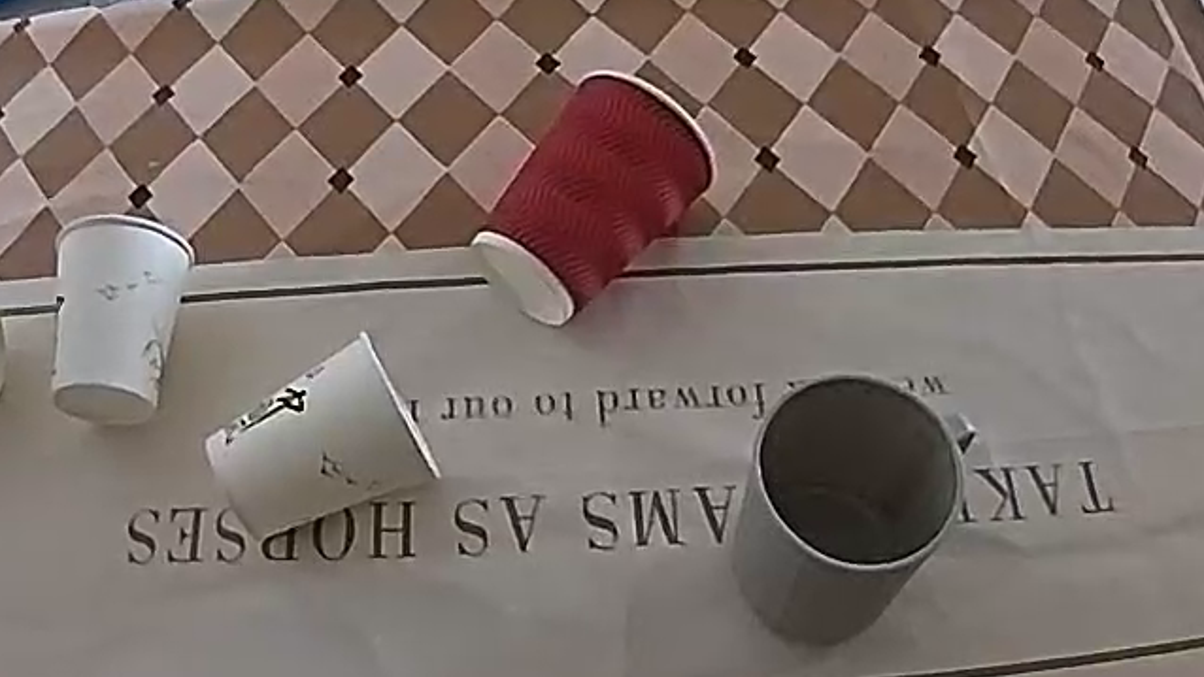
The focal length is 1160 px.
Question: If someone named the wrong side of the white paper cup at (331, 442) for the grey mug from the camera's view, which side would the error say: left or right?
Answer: left

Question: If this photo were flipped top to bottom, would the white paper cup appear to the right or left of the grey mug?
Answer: left

